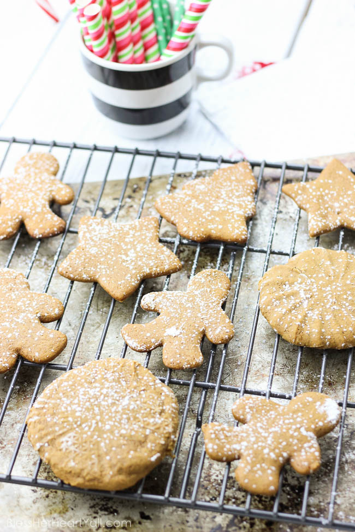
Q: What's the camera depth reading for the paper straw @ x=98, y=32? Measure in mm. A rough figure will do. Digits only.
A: 499
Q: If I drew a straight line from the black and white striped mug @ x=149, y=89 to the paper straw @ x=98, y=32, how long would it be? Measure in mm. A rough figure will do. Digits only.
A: 47
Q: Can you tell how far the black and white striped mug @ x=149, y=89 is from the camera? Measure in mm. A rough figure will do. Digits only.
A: 522
